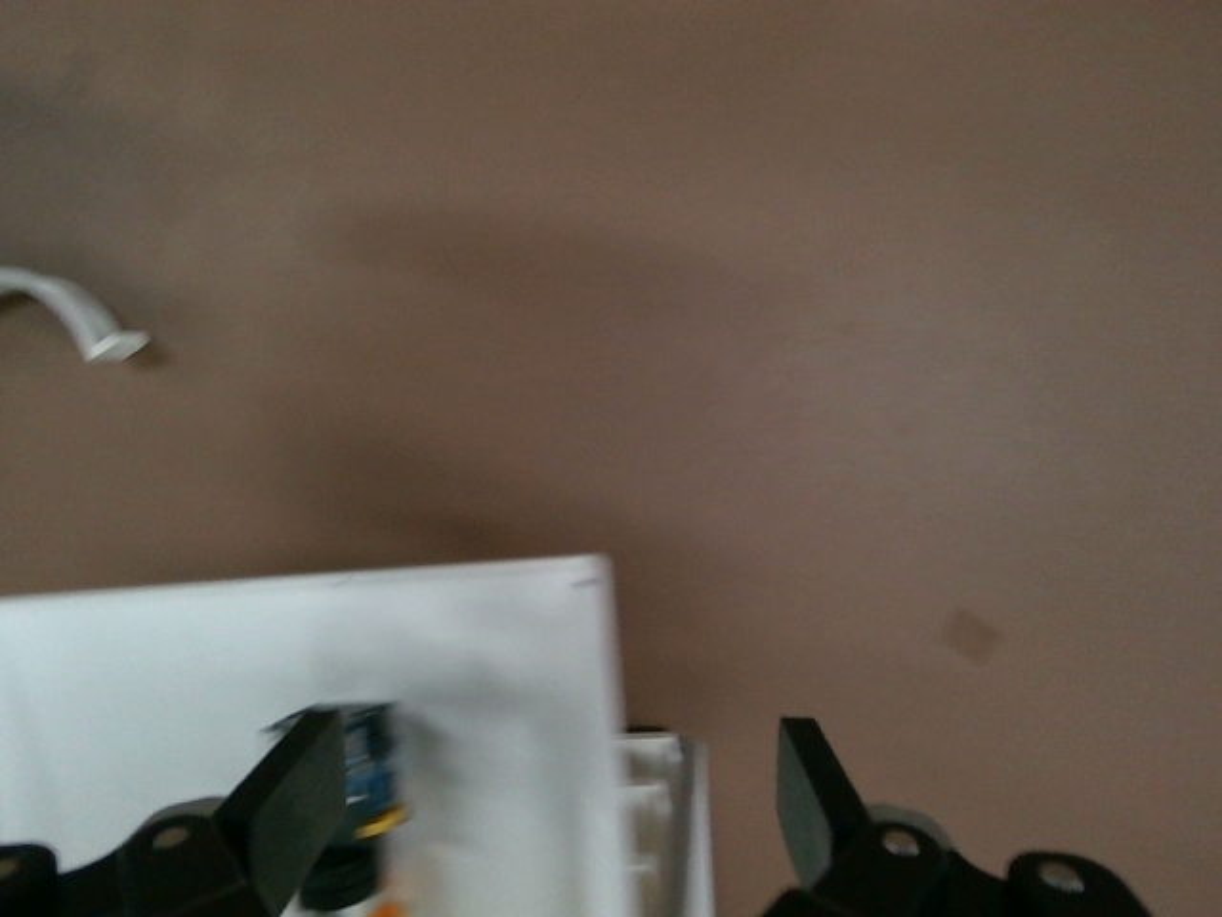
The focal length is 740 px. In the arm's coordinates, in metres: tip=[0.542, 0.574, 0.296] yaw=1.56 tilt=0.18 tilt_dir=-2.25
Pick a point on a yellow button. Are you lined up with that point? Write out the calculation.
Yellow button: at (380, 824)
Where the gripper would land: (663, 553)
Error right in the image ≈ -0.070 m
Error up in the image ≈ -0.052 m
Image right, in the arm's axes = (cos(yaw), sin(yaw)) = (cos(1.56), sin(1.56)) = (0.011, 1.000)
Image up, in the arm's axes = (-sin(yaw), cos(yaw)) = (-1.000, 0.011)
Move = error right * image right + error up * image up = -0.070 * (0.011, 1.000) + (-0.052) * (-1.000, 0.011) = (0.051, -0.071) m
Target = tip + move = (0.542, 0.574) + (0.051, -0.071) = (0.593, 0.503) m
Length of the move = sqrt(0.051^2 + (-0.071)^2) = 0.087 m
Lined up (within 0.02 m)? 0.087 >= 0.02, so no
